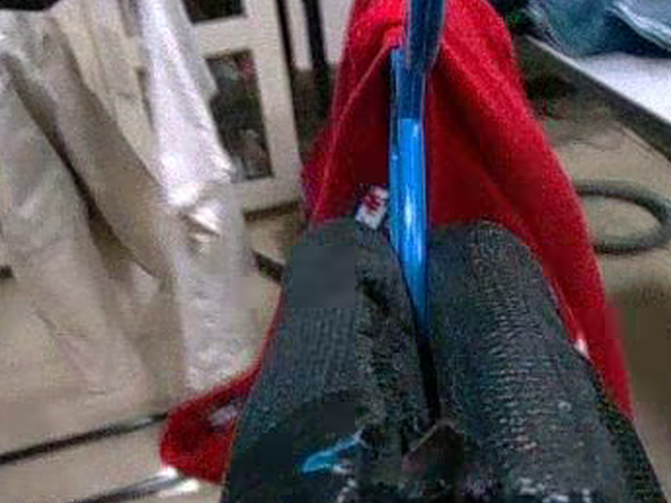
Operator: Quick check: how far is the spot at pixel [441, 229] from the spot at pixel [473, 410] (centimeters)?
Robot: Looks like 3.1 centimeters.
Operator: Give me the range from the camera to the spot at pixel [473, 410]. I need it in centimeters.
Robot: Its depth is about 6.2 centimeters.
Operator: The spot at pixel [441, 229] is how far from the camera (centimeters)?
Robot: That's 8.9 centimeters.
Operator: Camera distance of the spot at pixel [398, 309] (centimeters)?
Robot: Looks like 7.3 centimeters.
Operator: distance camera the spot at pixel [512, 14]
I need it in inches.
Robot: Roughly 24.6 inches.
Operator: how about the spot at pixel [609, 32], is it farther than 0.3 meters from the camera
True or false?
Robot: true
